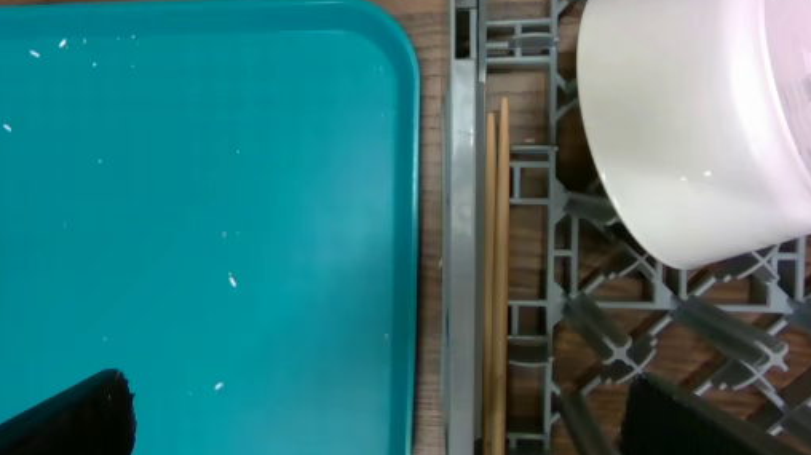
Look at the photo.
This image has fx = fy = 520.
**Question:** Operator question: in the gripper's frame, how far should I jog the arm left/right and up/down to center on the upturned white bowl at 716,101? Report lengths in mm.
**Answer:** right by 99 millimeters and up by 38 millimeters

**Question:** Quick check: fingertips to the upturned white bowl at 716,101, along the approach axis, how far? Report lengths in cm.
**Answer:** 7.9 centimeters

